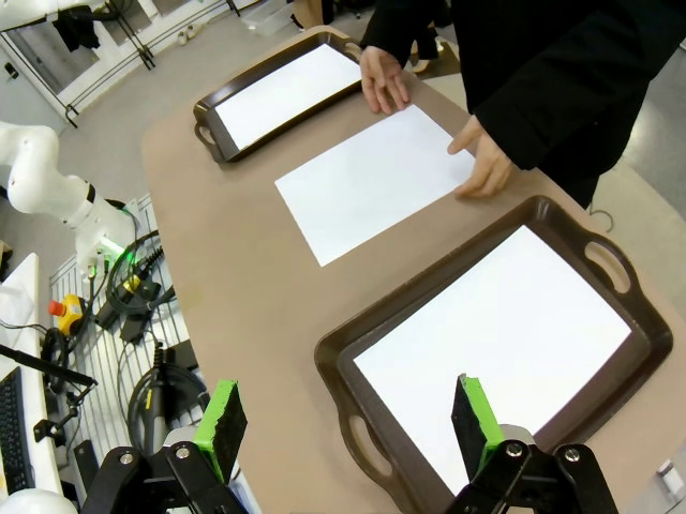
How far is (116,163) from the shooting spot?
2.402 meters

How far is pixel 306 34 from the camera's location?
0.902 metres

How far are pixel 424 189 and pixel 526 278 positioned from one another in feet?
0.685

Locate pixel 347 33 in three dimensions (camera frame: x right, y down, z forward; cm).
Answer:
(2.4, -163.7, 241.6)

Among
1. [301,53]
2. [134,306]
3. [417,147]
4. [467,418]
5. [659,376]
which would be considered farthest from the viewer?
[301,53]

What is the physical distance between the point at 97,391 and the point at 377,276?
28.40 inches

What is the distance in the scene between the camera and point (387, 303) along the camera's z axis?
0.482 m

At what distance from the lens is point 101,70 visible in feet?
9.815

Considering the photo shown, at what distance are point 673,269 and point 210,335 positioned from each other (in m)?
1.649

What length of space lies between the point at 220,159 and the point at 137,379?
491mm

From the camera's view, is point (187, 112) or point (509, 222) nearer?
point (509, 222)

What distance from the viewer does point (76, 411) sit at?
0.659 metres

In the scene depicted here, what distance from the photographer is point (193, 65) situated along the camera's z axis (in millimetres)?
2769

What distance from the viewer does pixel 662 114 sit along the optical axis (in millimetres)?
1493

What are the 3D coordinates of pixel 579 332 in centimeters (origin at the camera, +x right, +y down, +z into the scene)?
(28.9, 8.4, 41.1)

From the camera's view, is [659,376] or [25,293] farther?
[25,293]

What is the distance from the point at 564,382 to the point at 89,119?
160.88 inches

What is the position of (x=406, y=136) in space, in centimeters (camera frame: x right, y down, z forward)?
(10.8, -22.1, 63.9)

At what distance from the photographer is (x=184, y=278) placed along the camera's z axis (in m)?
0.625

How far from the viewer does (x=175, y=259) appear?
653 mm

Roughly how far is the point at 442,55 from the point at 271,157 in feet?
6.323

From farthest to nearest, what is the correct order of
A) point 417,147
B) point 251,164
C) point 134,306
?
point 134,306
point 251,164
point 417,147

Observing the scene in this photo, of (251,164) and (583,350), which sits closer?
(583,350)
